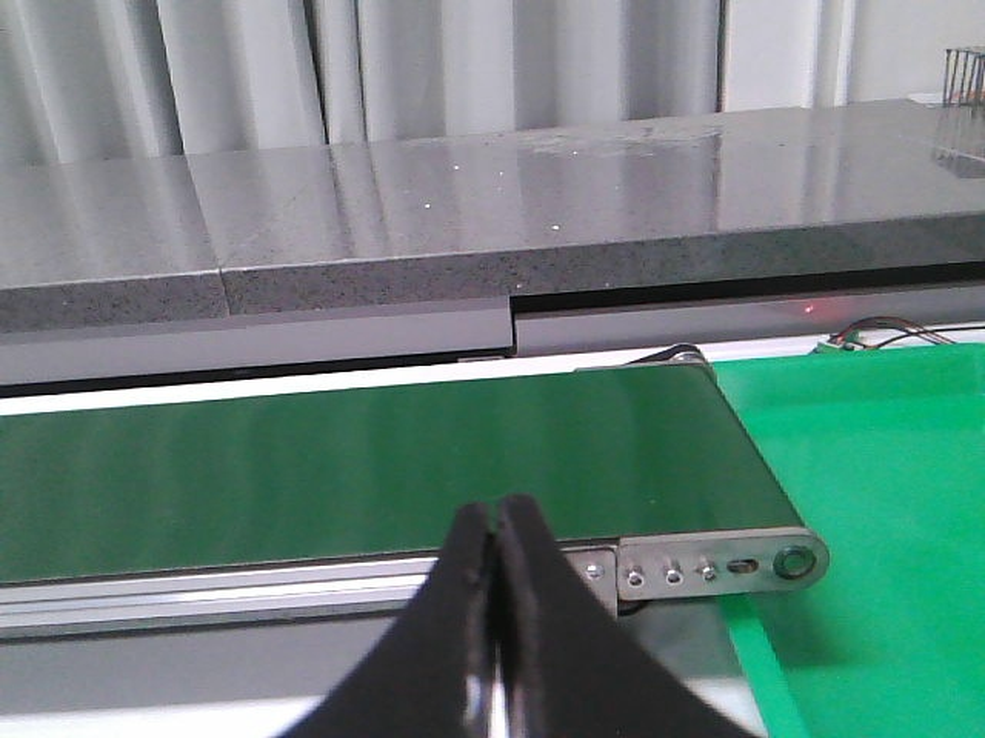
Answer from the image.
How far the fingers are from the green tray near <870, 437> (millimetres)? roughly 422mm
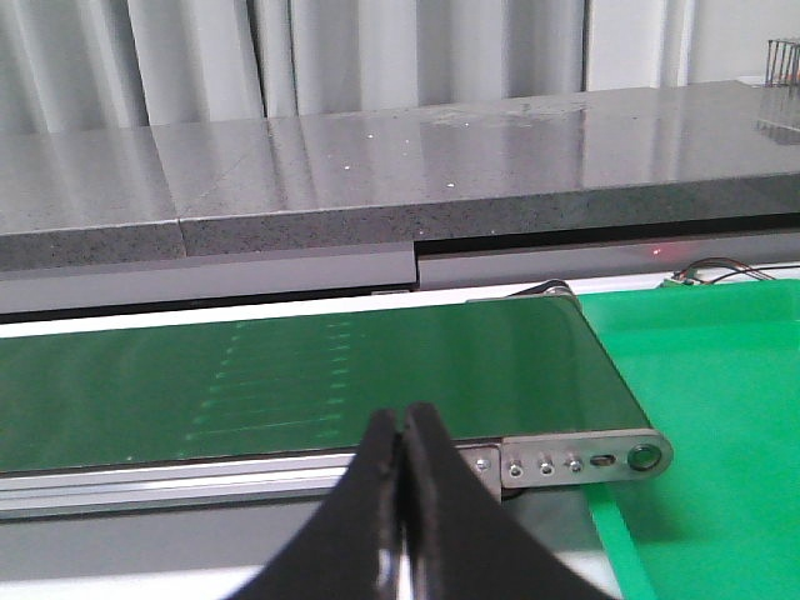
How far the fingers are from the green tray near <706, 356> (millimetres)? roughly 420mm
